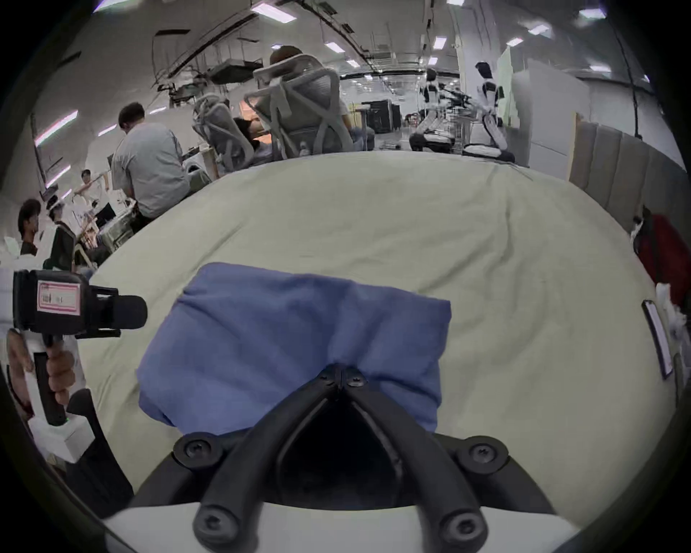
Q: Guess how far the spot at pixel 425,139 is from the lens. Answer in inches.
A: About 103.5 in.
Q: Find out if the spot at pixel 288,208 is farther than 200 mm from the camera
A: Yes.
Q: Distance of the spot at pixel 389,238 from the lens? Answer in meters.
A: About 0.259 m.
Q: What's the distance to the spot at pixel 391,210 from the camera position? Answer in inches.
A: About 12.7 in.
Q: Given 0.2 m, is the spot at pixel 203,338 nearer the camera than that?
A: Yes.
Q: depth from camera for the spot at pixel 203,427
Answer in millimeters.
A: About 98 mm.
